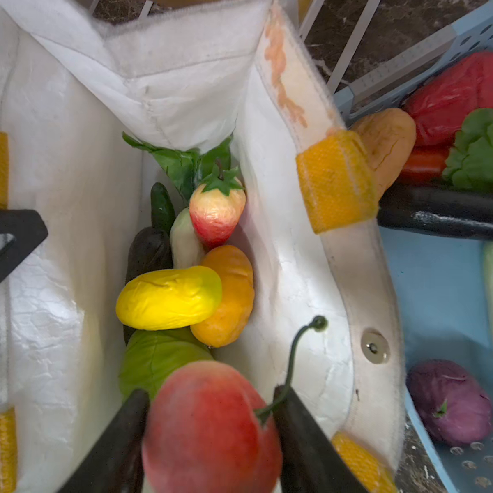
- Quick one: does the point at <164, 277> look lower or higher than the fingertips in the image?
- In the image, the point at <164, 277> appears higher than the fingertips.
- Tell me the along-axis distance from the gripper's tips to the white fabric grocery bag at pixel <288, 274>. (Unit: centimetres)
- About 9.9 cm, forward only.
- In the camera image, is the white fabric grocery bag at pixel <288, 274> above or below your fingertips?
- The white fabric grocery bag at pixel <288, 274> appears above the fingertips in the camera image.
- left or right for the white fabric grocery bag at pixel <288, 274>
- Right, as far as I can tell.
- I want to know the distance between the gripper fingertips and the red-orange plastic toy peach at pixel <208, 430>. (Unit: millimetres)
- It measures 24 mm.
